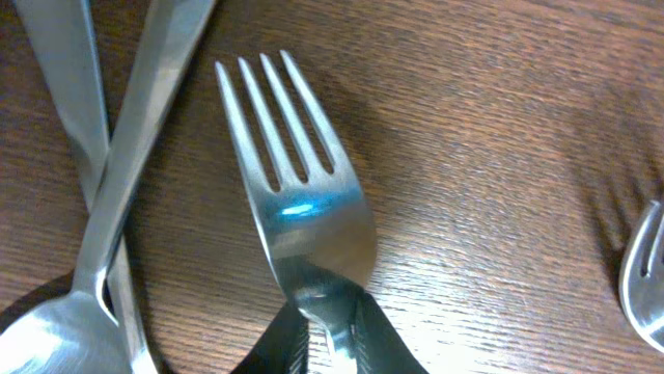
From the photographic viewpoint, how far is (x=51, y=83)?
85 mm

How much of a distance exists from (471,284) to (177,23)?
0.346 feet

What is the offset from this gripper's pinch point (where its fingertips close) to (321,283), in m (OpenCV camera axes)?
(-0.002, -0.008, -0.002)

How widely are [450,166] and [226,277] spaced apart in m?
0.07

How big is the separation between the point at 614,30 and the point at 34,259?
167 millimetres

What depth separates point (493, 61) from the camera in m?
0.09

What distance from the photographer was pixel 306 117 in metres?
0.09

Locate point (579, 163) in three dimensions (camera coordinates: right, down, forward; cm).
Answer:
(6.9, -0.6, 9.2)

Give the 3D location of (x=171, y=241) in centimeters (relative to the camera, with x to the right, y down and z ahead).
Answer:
(-4.4, 1.5, 9.3)

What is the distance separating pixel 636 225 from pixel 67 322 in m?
0.16

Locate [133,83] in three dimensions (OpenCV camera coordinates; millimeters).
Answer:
(-50, -26, 85)

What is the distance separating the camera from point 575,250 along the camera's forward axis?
0.10 m

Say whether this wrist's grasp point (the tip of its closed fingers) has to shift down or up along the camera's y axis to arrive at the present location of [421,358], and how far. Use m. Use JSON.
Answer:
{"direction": "down", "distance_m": 0.017}

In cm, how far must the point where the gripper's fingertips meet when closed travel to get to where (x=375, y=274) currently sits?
1.6

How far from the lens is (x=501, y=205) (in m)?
0.09

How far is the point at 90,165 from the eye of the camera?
0.09 m

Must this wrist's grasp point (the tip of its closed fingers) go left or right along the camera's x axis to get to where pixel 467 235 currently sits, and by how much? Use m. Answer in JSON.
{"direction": "right", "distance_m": 0.039}

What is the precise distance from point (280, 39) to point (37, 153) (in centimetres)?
7.1

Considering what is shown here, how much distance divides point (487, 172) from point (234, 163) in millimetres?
68

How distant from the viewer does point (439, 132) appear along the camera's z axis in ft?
0.29

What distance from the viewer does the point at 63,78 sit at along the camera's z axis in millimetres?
85

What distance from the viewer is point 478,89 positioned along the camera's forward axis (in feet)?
0.29
